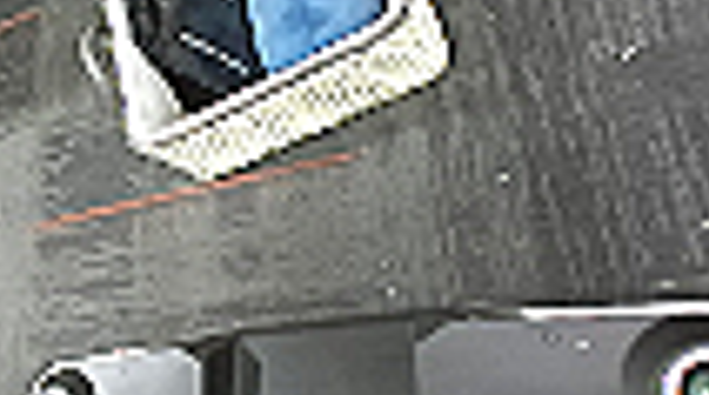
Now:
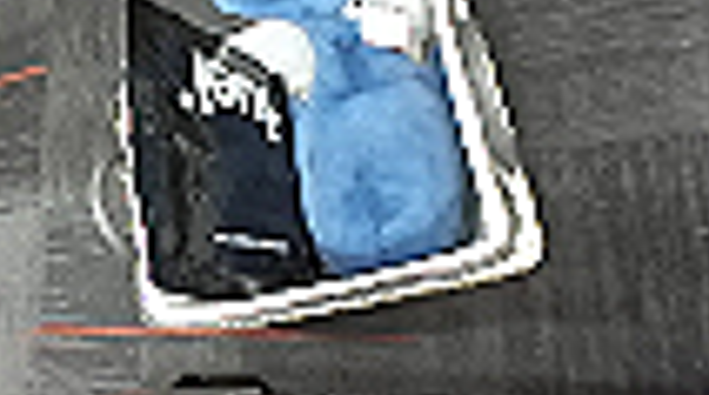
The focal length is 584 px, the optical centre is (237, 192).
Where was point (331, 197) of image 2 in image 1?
[273, 19]
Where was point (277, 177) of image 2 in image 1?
[233, 28]
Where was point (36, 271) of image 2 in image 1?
[36, 177]
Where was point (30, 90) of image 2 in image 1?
[22, 31]
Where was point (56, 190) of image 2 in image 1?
[50, 105]
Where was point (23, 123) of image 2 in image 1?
[18, 59]
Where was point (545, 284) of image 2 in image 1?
[453, 86]
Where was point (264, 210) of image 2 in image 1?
[222, 38]
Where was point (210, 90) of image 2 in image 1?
out of view
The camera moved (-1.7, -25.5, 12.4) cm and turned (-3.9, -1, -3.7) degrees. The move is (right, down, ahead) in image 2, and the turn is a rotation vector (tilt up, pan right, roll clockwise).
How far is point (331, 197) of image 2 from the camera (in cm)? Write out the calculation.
Same point in image 1: (273, 19)
Lens distortion: small
Without the rotation = (273, 19) rotated by (3.9, 1, 3.7) degrees = (297, -22)
Parallax in y = -22 - 197 = -219 px
Pixels from centre = -22 - 192 = -214 px
Depth = (focal length * move down - pixels from centre * move ahead) / parallax = (584 * (-25.5) - (-214) * 12.4) / (-219) = (-14892 - (-2653.6)) / (-219) = -12238.4 / (-219) = 55.9 cm
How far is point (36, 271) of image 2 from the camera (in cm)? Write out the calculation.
Same point in image 1: (36, 177)
Lens distortion: small
Without the rotation = (36, 177) rotated by (3.9, 1, 3.7) degrees = (49, 125)
Parallax in y = 125 - 271 = -146 px
Pixels from centre = 125 - 192 = -67 px
Depth = (focal length * move down - pixels from centre * move ahead) / parallax = (584 * (-25.5) - (-67) * 12.4) / (-146) = (-14892 - (-830.8)) / (-146) = -14061.2 / (-146) = 96.3 cm
